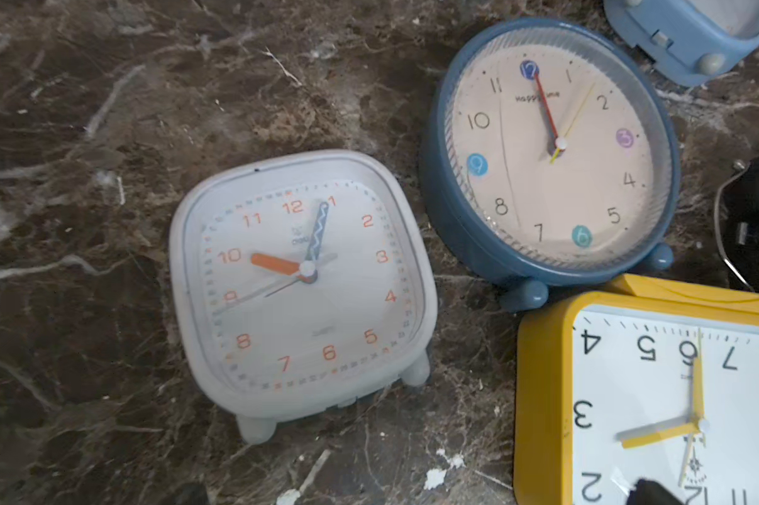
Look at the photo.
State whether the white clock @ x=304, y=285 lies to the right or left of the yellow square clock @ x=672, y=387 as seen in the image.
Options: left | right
left
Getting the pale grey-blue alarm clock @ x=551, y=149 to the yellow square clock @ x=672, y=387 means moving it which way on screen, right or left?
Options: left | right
right
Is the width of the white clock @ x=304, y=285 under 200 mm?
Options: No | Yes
Yes
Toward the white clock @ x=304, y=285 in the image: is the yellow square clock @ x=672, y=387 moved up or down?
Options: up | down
up
